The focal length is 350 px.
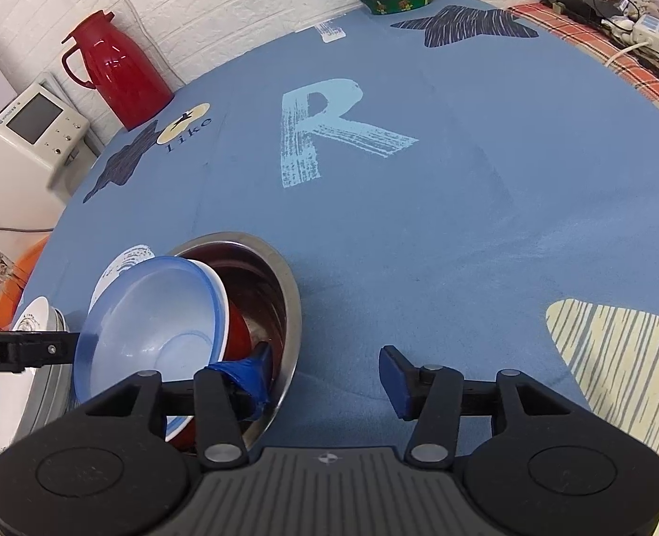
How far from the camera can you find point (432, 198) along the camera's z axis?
8.65 inches

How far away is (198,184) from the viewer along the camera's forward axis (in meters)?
0.350

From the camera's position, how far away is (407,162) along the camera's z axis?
249mm

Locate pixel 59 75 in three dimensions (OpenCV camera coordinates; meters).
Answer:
(-0.696, -0.492, 0.601)

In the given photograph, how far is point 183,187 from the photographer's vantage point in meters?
0.360

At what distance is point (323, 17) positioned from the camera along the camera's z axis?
627 millimetres

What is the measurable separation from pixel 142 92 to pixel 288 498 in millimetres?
806

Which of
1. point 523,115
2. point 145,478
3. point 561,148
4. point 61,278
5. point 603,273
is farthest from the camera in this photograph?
point 61,278

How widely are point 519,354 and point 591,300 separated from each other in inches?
1.97

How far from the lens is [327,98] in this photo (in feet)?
1.182

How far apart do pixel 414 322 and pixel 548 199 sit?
116 millimetres

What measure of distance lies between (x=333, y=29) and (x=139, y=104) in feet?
1.429

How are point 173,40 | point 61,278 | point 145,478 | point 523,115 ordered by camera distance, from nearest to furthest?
point 145,478 → point 523,115 → point 61,278 → point 173,40

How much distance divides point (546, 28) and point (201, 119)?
681 millimetres

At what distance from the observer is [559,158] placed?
0.652 ft

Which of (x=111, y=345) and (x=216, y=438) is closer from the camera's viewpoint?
(x=216, y=438)

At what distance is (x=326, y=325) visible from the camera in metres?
0.195

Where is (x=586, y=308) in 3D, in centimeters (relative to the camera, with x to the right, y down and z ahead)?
(13.0, 2.1, 14.3)

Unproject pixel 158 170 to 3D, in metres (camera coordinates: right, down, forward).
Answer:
(-0.233, -0.132, 0.427)

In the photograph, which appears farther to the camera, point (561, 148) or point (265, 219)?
point (265, 219)

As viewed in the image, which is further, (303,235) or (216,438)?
(303,235)

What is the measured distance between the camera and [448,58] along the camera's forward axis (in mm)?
331

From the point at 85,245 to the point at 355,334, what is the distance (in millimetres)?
415
